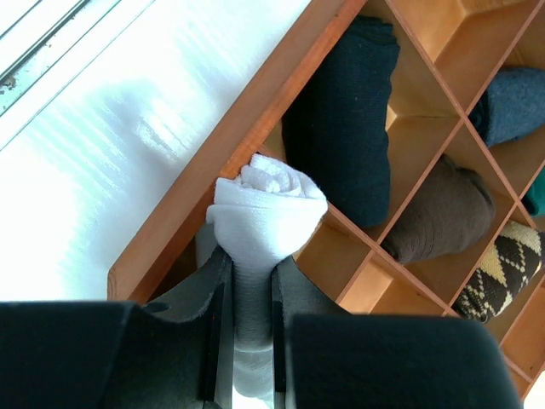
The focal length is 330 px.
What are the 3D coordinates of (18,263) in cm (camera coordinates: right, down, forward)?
(-11.3, 2.5, 14.7)

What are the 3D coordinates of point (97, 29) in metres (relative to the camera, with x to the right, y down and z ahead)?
(-0.074, -0.076, 0.141)

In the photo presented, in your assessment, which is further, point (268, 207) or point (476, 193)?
point (476, 193)

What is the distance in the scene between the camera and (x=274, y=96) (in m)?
0.128

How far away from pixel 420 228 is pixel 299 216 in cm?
9.8

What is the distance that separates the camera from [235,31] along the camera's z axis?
0.530 ft

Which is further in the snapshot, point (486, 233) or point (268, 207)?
point (486, 233)

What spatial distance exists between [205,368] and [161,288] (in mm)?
74

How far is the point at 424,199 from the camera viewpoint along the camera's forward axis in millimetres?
186

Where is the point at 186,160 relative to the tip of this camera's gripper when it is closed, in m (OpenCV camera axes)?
(-0.036, -0.041, 0.017)

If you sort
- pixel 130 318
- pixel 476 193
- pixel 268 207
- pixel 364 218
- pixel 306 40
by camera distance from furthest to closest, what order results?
pixel 476 193 → pixel 364 218 → pixel 306 40 → pixel 268 207 → pixel 130 318

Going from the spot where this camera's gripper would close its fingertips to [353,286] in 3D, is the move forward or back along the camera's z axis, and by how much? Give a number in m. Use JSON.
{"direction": "forward", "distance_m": 0.082}

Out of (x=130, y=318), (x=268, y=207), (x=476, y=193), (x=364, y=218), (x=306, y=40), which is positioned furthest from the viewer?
(x=476, y=193)

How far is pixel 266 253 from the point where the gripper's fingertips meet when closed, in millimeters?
37

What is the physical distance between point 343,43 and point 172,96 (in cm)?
8.1

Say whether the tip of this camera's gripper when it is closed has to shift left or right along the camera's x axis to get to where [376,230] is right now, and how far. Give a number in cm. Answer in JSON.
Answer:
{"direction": "right", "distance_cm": 6.0}

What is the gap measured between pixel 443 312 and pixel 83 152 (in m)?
0.220

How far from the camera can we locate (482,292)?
20.9 cm

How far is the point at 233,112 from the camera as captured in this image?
158mm

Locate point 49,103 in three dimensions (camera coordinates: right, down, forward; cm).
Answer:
(-9.3, -4.3, 13.9)

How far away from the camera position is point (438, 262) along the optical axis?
0.225m

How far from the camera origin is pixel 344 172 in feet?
0.507

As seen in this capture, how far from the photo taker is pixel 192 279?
96 mm

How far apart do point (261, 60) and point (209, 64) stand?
0.027 metres

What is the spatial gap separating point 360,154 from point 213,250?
3.10 inches

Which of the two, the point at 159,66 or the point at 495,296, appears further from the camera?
the point at 495,296

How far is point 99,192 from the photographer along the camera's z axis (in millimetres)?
154
